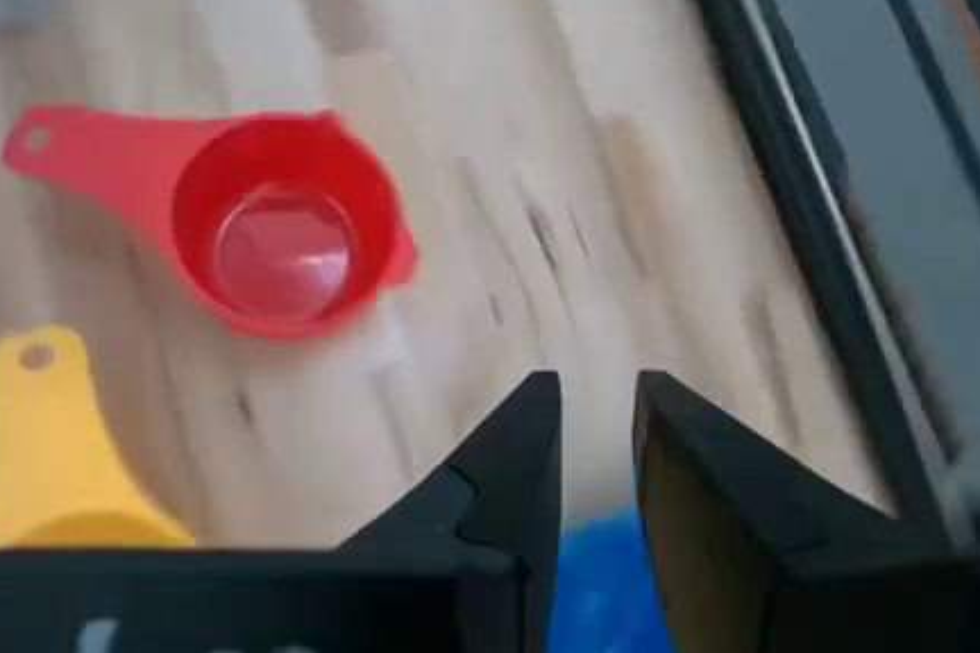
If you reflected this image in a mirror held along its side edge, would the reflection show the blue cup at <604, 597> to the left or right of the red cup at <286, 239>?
left
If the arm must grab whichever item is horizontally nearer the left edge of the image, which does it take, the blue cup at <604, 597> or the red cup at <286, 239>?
the red cup
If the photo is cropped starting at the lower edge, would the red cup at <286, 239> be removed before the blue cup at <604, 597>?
no
